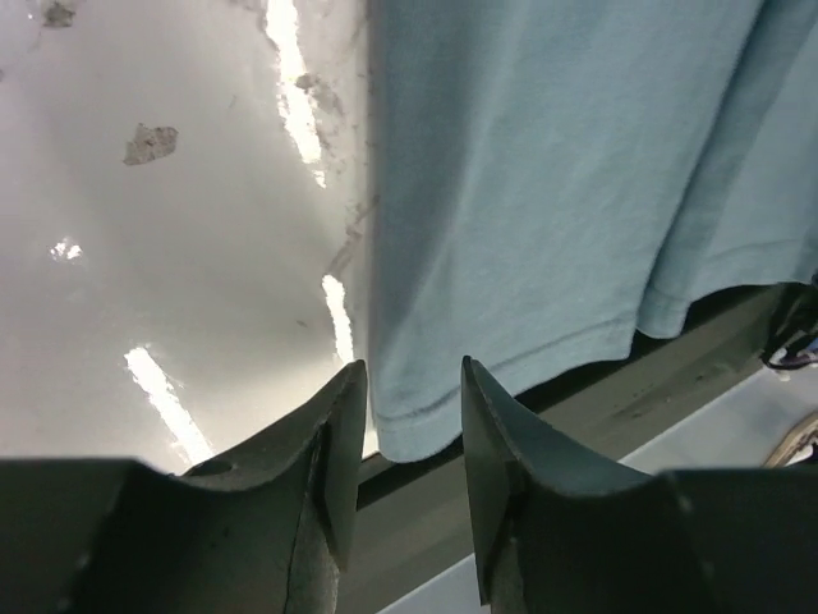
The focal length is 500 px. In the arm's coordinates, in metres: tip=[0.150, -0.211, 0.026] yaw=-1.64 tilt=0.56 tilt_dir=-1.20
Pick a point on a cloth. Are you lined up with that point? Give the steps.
Cloth: pixel (555, 131)
Going straight down, the gripper lands at: (389, 345)
Gap right in the picture: about 0.057 m
Gap up in the picture: about 0.059 m
Picture right, in the arm's axes = (cos(yaw), sin(yaw)) = (cos(-1.64), sin(-1.64)) = (-0.069, -0.998)
Picture up, in the arm's axes = (-sin(yaw), cos(yaw)) = (0.998, -0.069)
Move = gap right * picture right + gap up * picture up = 0.057 * (-0.069, -0.998) + 0.059 * (0.998, -0.069) = (0.055, -0.061) m
New position = tip + move = (0.150, -0.211) + (0.055, -0.061) = (0.205, -0.272) m
Distance to move = sqrt(0.055^2 + (-0.061)^2) = 0.082 m
Lined up (within 0.02 m)? 0.082 >= 0.02, so no
